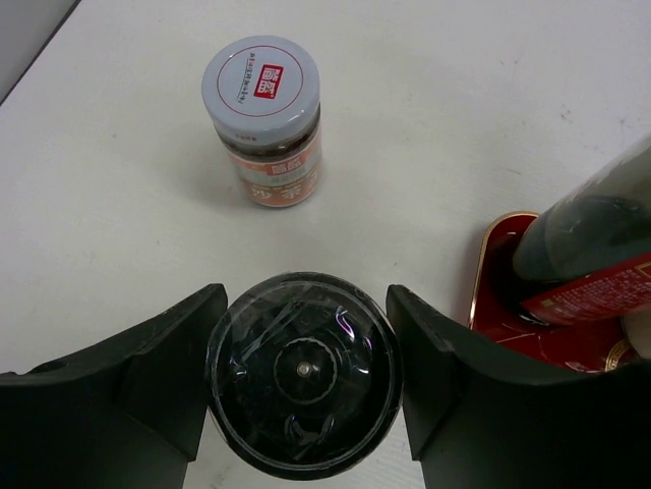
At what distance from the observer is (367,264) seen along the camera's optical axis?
26.9 cm

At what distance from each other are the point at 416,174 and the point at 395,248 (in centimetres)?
5.9

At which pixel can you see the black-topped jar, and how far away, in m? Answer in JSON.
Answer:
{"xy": [302, 372], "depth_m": 0.110}

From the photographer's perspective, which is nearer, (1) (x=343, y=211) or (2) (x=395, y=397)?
(2) (x=395, y=397)

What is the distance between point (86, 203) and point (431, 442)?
11.31 inches

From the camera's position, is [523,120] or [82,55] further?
[82,55]

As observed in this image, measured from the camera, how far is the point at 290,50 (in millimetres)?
207

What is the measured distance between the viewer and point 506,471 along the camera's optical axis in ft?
0.205

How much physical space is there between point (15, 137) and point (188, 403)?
0.311 metres

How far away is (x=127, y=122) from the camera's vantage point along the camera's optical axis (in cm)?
30.8

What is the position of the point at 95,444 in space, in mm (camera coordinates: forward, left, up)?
(65, 37, -32)

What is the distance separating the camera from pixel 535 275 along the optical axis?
8.20 inches

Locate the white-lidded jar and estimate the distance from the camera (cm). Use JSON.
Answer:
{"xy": [262, 117], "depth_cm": 19.6}

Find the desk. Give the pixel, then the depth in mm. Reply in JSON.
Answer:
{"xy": [122, 224], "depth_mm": 282}

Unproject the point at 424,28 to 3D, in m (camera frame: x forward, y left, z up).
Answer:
(0.332, -0.090, 0.187)

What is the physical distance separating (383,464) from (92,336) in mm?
201

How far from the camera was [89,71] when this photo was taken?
325mm

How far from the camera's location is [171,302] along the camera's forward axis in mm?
264

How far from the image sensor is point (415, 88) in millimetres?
313
